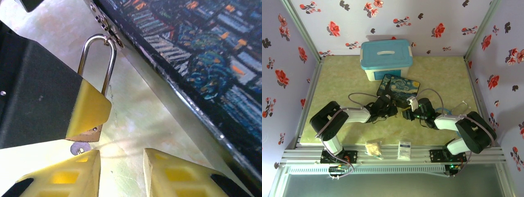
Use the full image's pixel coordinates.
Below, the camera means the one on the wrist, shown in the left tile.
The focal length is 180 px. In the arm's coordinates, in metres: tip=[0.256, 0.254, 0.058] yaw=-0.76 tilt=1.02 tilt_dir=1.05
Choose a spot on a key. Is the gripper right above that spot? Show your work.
Key: at (79, 148)
Where the gripper would land: (145, 167)
Offset right in the picture ≈ -0.059 m
Offset up in the picture ≈ 0.020 m
Picture right, in the arm's axes = (cos(yaw), sin(yaw)) = (cos(-0.76), sin(-0.76)) = (0.725, -0.689)
Picture up, in the arm's axes = (-sin(yaw), cos(yaw)) = (0.689, 0.725)
Move = offset right × picture right + offset up × picture up = -0.059 × (0.725, -0.689) + 0.020 × (0.689, 0.725) = (-0.029, 0.055) m
New position = tip + move = (0.256, 0.254) + (-0.029, 0.055) = (0.227, 0.309) m
Length of the move = √((-0.029)² + 0.055²) = 0.062 m
Lined up (within 0.02 m)? 0.062 ≥ 0.02, so no
